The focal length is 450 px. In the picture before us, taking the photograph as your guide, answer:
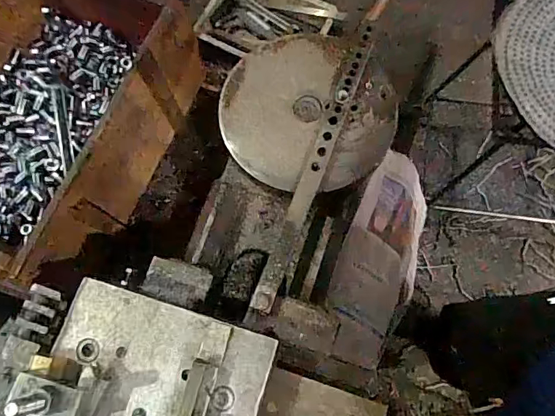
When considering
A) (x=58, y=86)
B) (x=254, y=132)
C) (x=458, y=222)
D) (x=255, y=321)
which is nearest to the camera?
(x=255, y=321)

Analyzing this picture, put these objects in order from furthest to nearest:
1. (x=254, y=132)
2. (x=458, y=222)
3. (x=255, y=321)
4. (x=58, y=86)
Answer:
(x=458, y=222)
(x=58, y=86)
(x=254, y=132)
(x=255, y=321)

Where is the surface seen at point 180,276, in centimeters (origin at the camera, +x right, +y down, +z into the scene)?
(-9.5, 6.7, 44.5)

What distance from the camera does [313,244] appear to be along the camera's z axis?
47.2cm

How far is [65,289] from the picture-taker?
1.807ft

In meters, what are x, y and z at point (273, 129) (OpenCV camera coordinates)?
(-0.004, -0.083, 0.483)

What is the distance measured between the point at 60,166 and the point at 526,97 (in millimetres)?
675

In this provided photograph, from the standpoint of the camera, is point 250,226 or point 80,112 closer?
point 250,226

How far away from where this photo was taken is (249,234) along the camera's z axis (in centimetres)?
49.5

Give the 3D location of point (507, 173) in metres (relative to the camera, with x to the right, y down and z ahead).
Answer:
(0.681, -0.102, 1.333)

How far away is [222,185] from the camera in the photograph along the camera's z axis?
1.620 feet

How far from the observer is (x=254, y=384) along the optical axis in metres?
0.362

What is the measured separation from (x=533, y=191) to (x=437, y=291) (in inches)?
16.90

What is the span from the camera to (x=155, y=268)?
44.9 centimetres

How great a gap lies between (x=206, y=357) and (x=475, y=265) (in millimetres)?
1098

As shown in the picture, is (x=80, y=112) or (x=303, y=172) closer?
(x=303, y=172)

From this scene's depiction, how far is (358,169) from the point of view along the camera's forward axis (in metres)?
0.464

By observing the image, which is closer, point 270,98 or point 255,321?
point 255,321

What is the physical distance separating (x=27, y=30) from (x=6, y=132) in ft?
0.523

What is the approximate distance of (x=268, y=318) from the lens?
0.429 meters

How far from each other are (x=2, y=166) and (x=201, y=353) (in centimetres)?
39.3

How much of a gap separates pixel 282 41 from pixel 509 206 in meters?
1.112

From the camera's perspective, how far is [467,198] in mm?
1360
